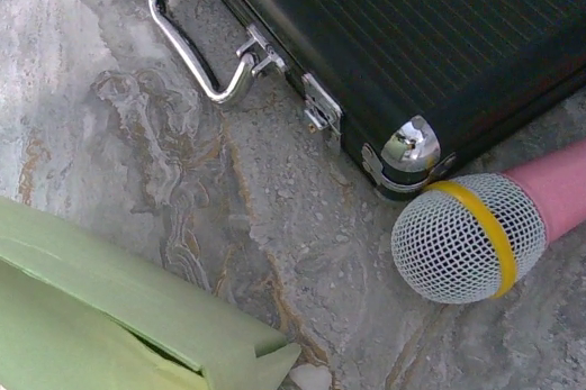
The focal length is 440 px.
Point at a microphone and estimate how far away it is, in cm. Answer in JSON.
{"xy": [470, 237], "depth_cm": 15.9}
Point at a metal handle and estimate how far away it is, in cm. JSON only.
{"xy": [243, 80], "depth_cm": 22.9}
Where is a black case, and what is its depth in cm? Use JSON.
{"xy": [432, 69], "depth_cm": 16.1}
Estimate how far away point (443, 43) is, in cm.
16.3
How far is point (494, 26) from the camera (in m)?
0.159
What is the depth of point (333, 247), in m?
0.220
